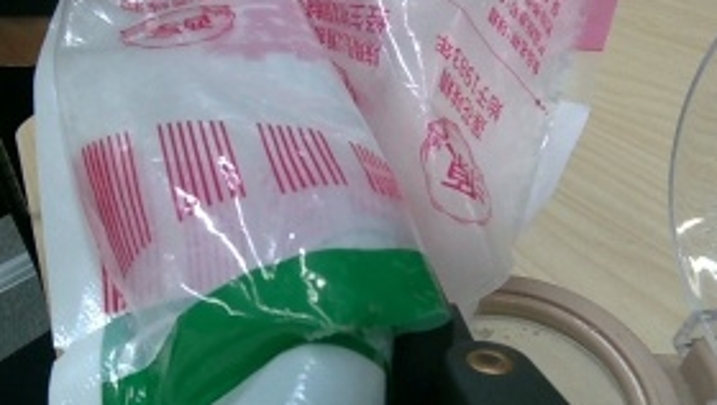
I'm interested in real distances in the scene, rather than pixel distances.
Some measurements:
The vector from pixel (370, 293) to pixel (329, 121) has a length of thirty millimetres.
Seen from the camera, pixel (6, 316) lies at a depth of one thousand one hundred twenty-seven millimetres.
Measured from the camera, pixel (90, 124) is ninety millimetres away.
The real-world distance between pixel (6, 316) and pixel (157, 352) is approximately one thousand three hundred one millimetres.
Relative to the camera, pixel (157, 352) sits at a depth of seventy-four millimetres.
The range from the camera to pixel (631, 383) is one hundred twenty-nine millimetres.
